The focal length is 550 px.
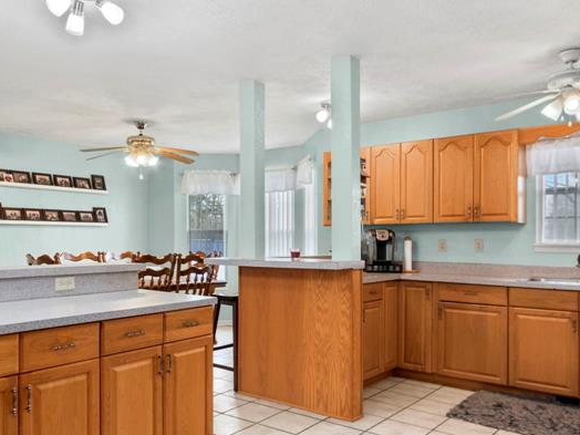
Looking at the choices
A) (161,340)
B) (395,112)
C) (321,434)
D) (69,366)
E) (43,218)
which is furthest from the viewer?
(43,218)

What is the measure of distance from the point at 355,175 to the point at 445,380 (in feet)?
6.53

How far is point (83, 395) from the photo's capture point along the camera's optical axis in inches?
87.1

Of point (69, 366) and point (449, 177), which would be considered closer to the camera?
point (69, 366)

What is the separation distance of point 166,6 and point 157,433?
2110 mm

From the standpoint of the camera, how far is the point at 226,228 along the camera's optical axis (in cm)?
780

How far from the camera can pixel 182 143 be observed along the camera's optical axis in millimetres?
7006

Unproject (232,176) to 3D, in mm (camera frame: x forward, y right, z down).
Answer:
(7705, -822, -583)

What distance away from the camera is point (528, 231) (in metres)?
4.89

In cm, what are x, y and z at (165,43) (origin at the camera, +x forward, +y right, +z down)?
(335, -78, -108)

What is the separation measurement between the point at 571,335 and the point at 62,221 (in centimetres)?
565

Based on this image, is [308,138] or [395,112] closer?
[395,112]

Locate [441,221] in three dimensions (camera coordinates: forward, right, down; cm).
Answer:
(504, 132, 3)

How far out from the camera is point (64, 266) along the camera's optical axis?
2.81m

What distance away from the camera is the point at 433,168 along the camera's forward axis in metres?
5.07

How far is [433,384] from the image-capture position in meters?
4.67

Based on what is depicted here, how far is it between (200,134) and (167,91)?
198cm

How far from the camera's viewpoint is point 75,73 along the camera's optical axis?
393 cm

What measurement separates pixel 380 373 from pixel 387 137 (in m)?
2.33

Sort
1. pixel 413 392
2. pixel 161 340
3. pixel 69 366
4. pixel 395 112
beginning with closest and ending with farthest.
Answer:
1. pixel 69 366
2. pixel 161 340
3. pixel 413 392
4. pixel 395 112

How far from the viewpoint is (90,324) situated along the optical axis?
2246mm

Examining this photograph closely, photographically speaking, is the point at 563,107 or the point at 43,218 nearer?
the point at 563,107

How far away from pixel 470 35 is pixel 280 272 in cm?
195
